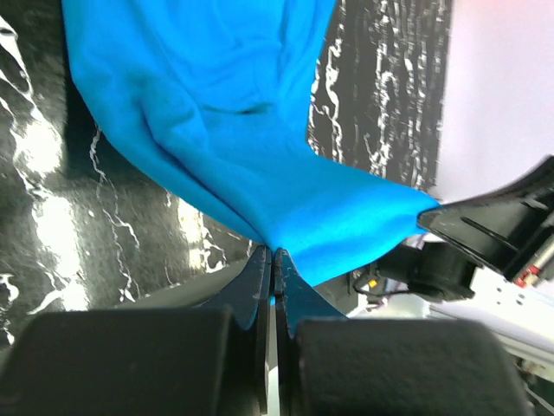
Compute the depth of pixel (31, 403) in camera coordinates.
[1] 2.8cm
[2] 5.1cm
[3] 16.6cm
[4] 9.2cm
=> [1]
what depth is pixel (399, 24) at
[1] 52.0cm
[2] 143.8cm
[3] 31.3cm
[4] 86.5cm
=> [1]
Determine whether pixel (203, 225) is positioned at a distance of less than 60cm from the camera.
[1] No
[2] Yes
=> [2]
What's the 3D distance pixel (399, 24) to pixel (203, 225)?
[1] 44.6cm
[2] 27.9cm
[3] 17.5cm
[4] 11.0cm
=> [1]
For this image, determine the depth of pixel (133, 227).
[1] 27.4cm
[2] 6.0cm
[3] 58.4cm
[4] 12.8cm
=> [1]
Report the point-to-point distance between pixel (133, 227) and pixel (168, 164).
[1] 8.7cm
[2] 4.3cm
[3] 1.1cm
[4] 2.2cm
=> [1]
